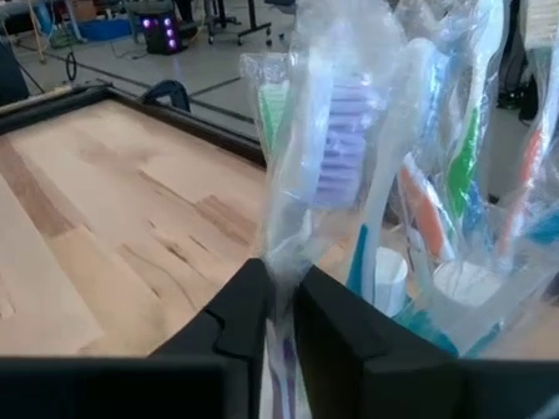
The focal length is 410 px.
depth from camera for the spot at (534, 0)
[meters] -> It's roughly 0.184 meters from the lens.
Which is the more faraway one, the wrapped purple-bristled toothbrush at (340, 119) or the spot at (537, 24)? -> I'd go with the spot at (537, 24).
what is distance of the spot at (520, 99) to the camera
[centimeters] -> 257.0 centimeters or so.
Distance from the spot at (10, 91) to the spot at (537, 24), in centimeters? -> 408.2 centimeters or so.
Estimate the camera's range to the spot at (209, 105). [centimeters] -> Estimated at 308.5 centimeters.
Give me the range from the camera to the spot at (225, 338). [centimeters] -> 6.3 centimeters from the camera.
